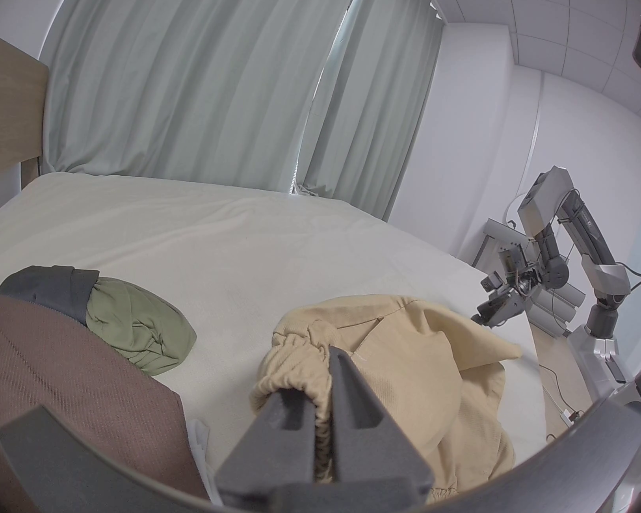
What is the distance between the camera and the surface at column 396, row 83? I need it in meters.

about 1.359 m

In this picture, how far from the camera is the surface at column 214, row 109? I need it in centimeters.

about 80.3 cm

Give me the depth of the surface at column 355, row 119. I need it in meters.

about 1.332 m

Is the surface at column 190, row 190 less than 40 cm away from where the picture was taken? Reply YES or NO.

NO

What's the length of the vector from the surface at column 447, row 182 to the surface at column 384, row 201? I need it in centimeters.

about 71.2 cm

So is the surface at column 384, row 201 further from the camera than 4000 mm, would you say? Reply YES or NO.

NO

